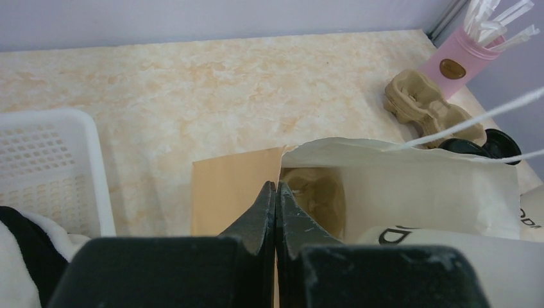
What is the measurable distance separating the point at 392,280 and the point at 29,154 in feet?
1.584

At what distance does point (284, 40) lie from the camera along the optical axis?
0.670m

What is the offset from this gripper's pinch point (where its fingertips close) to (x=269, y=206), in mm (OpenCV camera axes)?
(-3, 1, -42)

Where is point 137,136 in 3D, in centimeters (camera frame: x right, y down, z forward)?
(-23.6, -3.0, 46.8)

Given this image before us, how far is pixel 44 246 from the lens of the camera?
0.274 m

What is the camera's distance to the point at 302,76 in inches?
24.56

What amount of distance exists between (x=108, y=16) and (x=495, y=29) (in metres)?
0.715

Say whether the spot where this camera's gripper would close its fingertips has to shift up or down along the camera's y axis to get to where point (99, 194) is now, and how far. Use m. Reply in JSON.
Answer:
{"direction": "down", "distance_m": 0.026}

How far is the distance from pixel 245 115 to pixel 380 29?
51.0 cm

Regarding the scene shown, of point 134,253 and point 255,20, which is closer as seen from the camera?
point 134,253

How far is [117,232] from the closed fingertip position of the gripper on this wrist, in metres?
0.344

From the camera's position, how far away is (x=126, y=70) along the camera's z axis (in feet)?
1.732

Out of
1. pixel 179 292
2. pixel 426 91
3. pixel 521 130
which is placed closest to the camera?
pixel 179 292

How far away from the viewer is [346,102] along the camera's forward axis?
0.613 metres

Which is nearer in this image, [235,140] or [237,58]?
[235,140]

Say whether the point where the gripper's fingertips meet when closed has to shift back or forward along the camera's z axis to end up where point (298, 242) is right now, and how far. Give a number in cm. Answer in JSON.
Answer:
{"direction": "back", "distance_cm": 7.6}

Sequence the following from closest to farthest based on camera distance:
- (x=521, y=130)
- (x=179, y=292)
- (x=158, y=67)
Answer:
(x=179, y=292) < (x=158, y=67) < (x=521, y=130)

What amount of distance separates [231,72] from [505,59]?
2.291ft

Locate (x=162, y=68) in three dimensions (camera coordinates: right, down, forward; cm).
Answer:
(-22.7, -17.1, 54.9)

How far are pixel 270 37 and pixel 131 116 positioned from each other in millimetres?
368

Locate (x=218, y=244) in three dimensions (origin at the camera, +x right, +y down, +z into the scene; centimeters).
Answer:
(-0.7, 1.1, 3.4)

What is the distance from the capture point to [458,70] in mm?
608

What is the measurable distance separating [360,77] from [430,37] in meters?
0.387

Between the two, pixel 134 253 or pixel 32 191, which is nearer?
pixel 134 253

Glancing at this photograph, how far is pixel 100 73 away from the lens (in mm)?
512

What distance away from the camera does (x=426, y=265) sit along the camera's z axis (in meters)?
0.032

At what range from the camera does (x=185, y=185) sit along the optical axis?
44.6 centimetres
